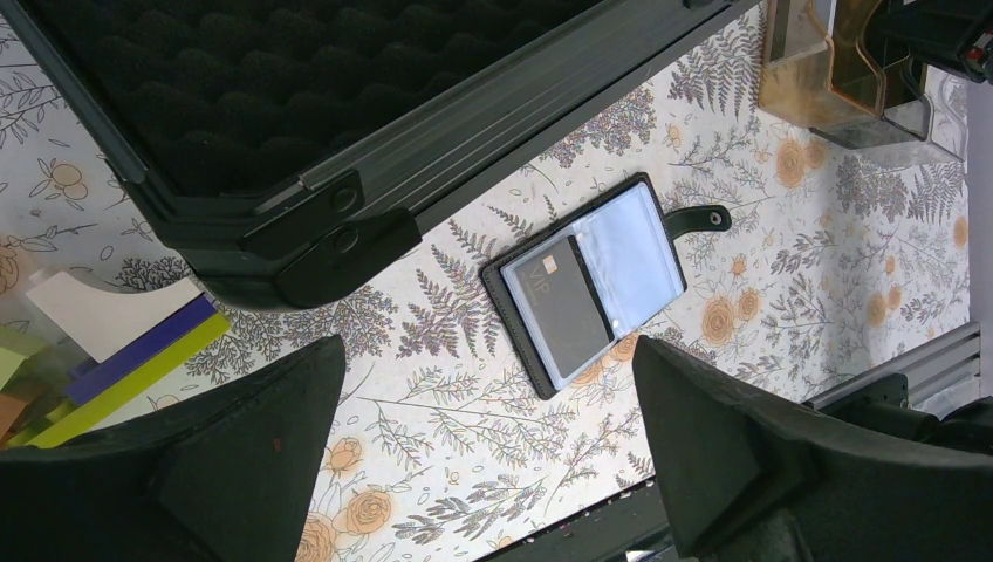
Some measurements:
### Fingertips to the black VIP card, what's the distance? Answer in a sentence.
It's 19.3 centimeters.

